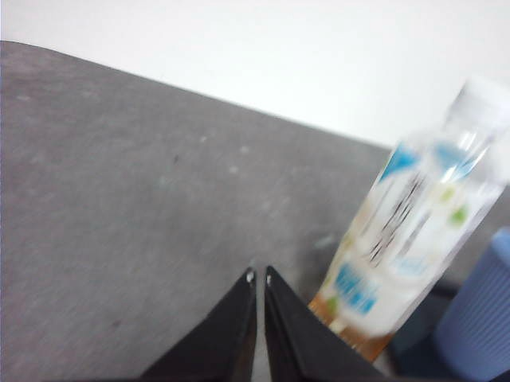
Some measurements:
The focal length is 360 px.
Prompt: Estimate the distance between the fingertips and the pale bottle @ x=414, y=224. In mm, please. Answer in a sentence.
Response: Distance from the claw tips to the pale bottle @ x=414, y=224 is estimated at 119mm.

